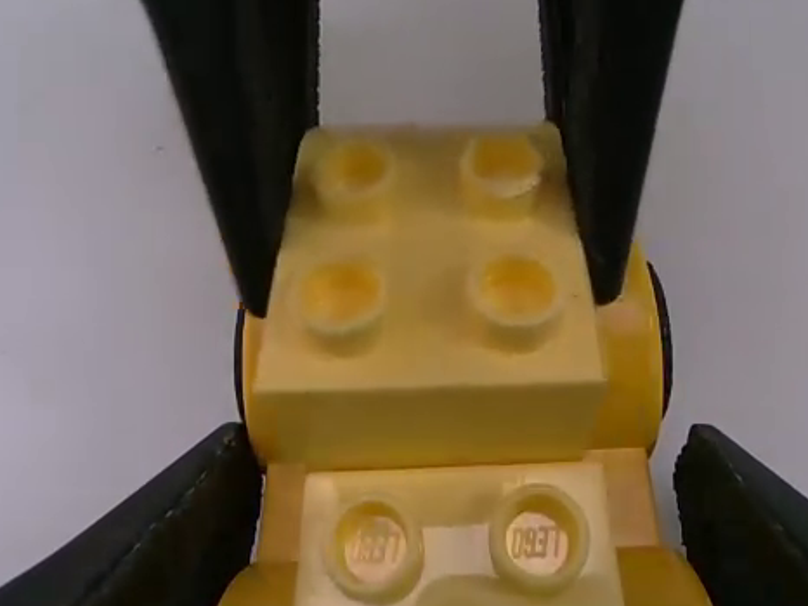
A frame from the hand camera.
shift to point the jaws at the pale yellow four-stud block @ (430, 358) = 0.3 cm to the left, 2.9 cm up
